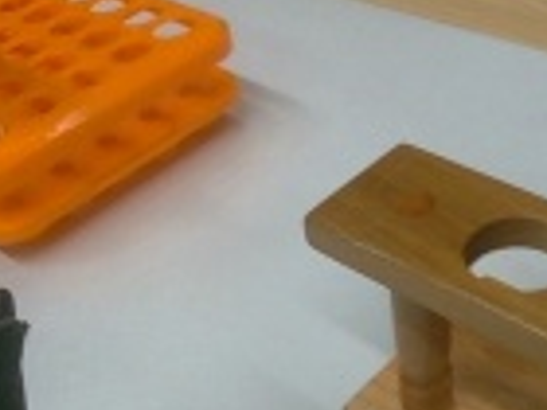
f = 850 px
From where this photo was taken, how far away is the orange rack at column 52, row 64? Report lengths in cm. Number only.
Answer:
36.1
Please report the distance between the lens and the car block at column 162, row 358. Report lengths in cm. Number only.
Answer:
not found
